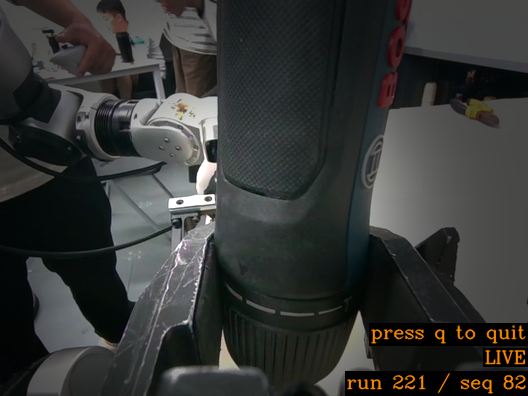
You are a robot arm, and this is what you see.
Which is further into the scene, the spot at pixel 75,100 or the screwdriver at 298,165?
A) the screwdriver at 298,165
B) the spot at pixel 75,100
B
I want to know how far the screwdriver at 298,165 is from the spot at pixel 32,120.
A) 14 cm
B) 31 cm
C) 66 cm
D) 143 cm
B
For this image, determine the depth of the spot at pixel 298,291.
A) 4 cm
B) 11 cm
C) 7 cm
C
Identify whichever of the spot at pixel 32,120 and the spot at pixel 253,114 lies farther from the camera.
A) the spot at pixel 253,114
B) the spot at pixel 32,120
B
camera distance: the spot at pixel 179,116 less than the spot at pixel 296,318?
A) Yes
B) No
B
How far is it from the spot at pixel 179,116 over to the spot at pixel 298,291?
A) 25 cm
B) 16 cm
A
